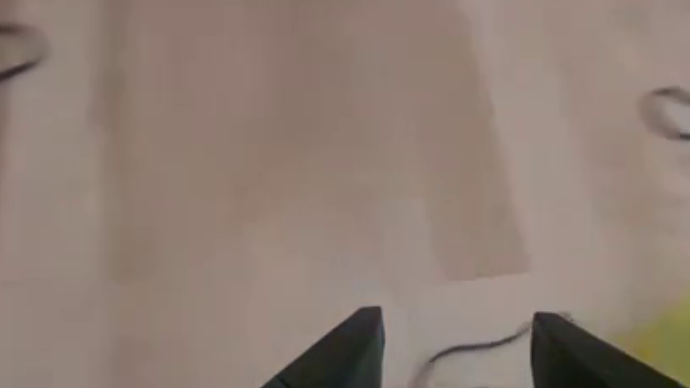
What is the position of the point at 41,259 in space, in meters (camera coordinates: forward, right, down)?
(0.242, -0.124, 0.028)

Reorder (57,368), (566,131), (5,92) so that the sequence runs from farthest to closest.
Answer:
(566,131) > (5,92) > (57,368)

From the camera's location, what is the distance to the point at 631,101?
0.318 metres

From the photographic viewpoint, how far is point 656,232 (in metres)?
0.279

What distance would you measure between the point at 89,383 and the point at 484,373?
16.2cm

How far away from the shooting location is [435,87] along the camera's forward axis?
30.5cm

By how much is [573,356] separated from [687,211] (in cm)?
26.0

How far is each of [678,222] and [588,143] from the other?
6.6cm

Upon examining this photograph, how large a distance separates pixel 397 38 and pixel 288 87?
0.071 meters

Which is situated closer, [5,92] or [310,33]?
[5,92]

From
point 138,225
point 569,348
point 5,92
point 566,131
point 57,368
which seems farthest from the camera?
point 566,131

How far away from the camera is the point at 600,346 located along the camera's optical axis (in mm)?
84

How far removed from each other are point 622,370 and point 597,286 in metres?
0.207

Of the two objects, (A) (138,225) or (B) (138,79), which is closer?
(A) (138,225)

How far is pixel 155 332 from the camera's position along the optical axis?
0.233 meters

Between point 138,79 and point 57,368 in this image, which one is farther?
point 138,79

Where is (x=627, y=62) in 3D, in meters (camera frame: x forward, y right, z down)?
(0.332, 0.177, -0.083)

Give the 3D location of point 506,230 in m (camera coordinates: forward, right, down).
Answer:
(0.270, 0.082, 0.018)

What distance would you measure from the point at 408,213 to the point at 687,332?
5.25 inches

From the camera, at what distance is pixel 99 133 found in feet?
0.890

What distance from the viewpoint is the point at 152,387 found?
0.223 meters

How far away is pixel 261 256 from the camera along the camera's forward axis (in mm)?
252

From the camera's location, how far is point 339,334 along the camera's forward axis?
0.090 m
